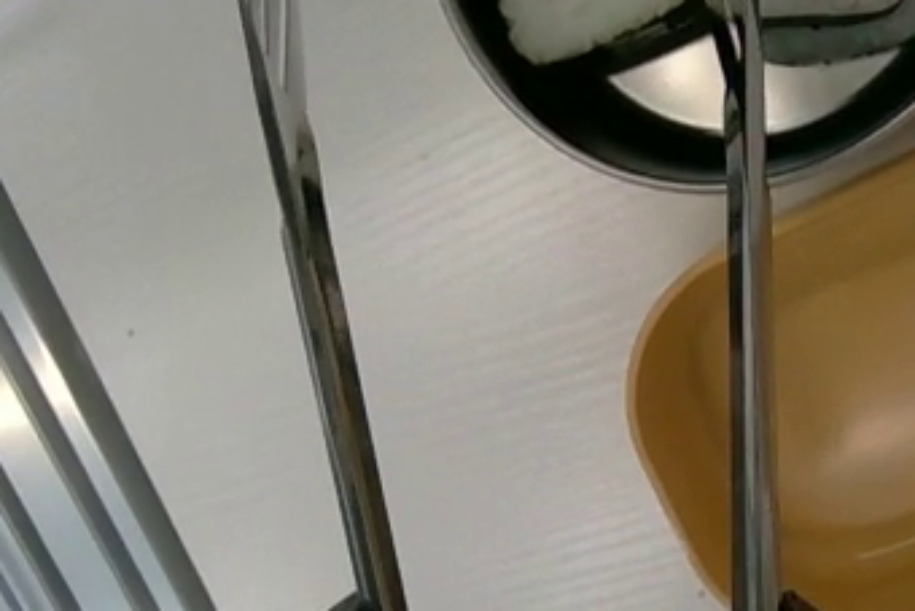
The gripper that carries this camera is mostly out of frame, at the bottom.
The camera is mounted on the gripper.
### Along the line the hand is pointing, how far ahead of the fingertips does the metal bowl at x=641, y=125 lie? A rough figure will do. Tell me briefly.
Roughly 12 cm ahead of the tips.

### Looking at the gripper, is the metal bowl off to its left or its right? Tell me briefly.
It's right for the metal bowl.

